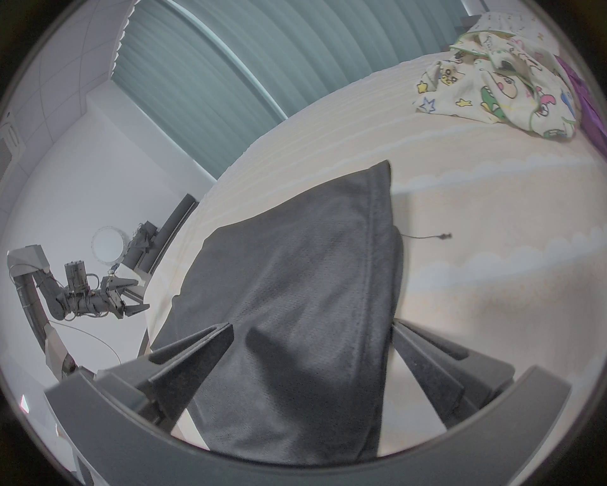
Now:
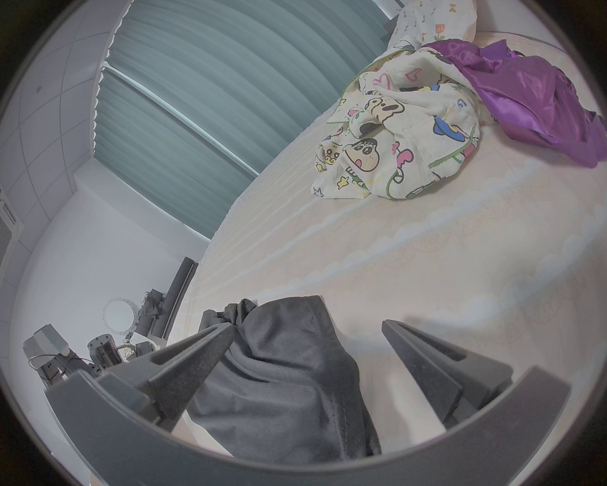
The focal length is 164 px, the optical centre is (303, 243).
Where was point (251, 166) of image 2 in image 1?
[283, 109]
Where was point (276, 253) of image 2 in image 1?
[361, 155]
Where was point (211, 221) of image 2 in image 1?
[222, 161]
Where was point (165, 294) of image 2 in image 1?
[159, 229]
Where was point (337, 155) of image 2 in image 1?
[455, 79]
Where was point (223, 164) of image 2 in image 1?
[252, 100]
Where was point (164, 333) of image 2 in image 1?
[151, 267]
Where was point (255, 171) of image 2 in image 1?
[285, 115]
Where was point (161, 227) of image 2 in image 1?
[168, 158]
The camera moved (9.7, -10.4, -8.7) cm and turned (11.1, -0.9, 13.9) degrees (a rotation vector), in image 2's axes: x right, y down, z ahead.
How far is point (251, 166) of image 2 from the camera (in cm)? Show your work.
Match in image 1: (283, 109)
Lens distortion: too large to triangulate
Depth by eye: about 153.7 cm
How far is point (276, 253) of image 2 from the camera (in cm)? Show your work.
Match in image 1: (361, 155)
Lens distortion: too large to triangulate
Depth by eye: about 28.7 cm
